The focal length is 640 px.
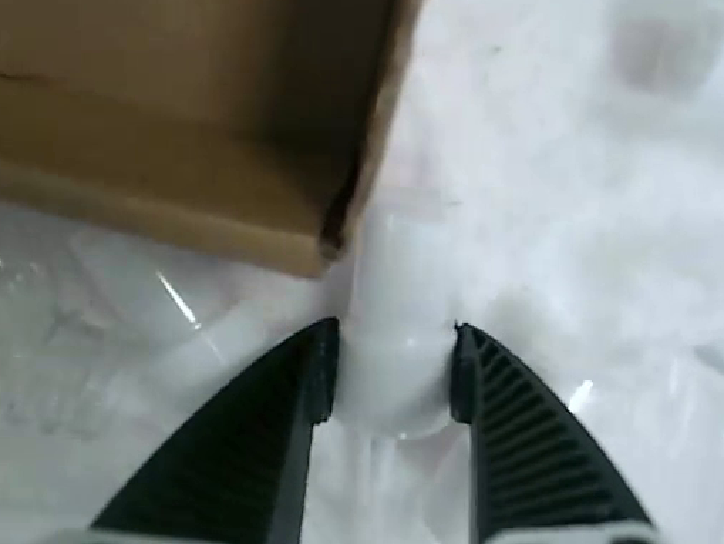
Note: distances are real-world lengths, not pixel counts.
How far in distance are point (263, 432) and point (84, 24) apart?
0.255ft

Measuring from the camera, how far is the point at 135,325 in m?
0.132

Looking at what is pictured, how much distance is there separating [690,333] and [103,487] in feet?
0.415

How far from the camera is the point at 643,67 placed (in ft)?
0.359

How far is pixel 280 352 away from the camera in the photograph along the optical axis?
120 mm

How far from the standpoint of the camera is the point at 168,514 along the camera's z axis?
0.280ft

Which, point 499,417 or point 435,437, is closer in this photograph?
point 499,417

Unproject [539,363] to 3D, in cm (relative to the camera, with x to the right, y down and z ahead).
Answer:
(3.5, 1.8, 12.5)

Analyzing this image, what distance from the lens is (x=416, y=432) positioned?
127 millimetres

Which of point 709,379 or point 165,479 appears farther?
point 709,379

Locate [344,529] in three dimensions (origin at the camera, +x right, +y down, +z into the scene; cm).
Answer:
(-0.4, 5.6, 14.0)

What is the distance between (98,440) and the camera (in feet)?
0.463

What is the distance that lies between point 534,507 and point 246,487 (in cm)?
4.0

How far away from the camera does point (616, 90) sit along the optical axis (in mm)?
111

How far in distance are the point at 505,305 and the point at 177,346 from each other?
0.217 feet

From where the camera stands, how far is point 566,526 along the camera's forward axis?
81mm

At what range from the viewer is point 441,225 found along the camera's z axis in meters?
0.116

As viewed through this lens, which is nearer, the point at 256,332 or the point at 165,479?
the point at 165,479

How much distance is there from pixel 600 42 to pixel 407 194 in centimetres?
4.3

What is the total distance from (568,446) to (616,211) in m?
0.046

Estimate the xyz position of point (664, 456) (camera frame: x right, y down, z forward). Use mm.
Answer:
(62, 38, 126)
